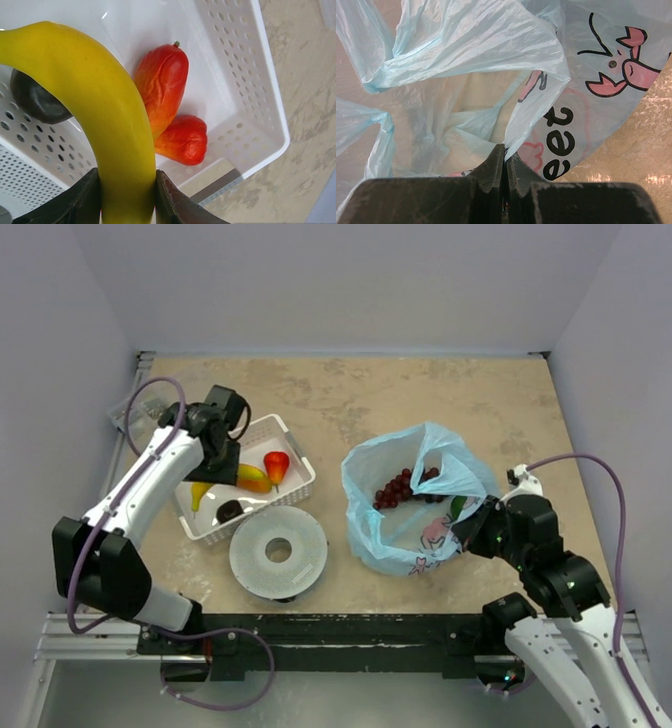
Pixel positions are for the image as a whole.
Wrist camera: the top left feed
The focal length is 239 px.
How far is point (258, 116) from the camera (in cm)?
27.7
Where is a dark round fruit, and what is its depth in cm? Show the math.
Position in the image: (35, 101)
Edge pixels: (10, 80), (61, 122)
Size in pixels = sqrt((61 - 10)^2 + (122 - 80)^2) = 66 px
Physical size: about 5.1 cm
Depth = focal length * physical size / size in pixels = 239 * 5.1 / 66 = 18.5 cm
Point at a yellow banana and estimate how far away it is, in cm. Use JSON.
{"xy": [113, 128], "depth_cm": 10.6}
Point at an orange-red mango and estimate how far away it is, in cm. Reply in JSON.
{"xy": [161, 83], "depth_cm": 21.4}
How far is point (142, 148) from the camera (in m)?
0.11
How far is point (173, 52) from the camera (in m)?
0.21
